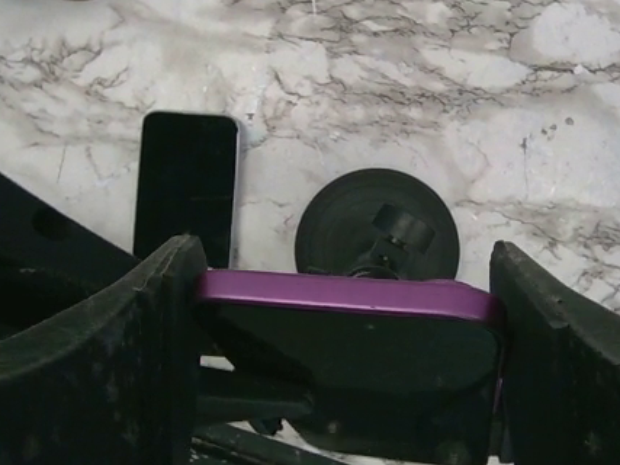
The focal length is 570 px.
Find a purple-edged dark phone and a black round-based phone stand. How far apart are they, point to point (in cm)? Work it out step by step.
Purple-edged dark phone: at (397, 359), depth ≈ 13.1 cm
Black round-based phone stand: at (362, 214), depth ≈ 38.7 cm
Difference in the image plane ≈ 2.3 cm
Depth difference = 38.7 − 13.1 = 25.6 cm
Straight-line distance = √(difference in the image plane² + depth difference²) = √(2.3² + 25.6²) = 25.7 cm
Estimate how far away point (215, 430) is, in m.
0.104
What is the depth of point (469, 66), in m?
0.403
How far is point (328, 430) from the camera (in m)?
0.161
